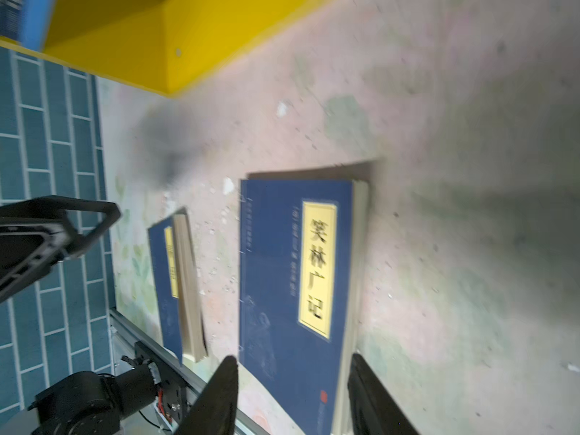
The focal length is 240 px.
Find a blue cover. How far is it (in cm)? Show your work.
Position in the image: (168, 304)
Endpoints: (160, 222), (169, 350)
Span in the image = sqrt((169 - 160)^2 + (350 - 222)^2) = 128 px
Real span: about 18.7 cm
Distance from the camera = focal length * real span / span in the image = 240 * 18.7 / 128 = 35.1 cm
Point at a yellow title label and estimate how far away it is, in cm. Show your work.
Position in the image: (318, 252)
Endpoints: (314, 331), (319, 202)
Span in the image = sqrt((319 - 314)^2 + (331 - 202)^2) = 129 px
Real span: about 9.1 cm
Distance from the camera = focal length * real span / span in the image = 240 * 9.1 / 129 = 16.9 cm
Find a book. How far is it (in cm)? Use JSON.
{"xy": [168, 234], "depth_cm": 34.5}
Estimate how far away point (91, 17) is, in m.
0.25
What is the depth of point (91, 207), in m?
0.23
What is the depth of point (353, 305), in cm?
17.3
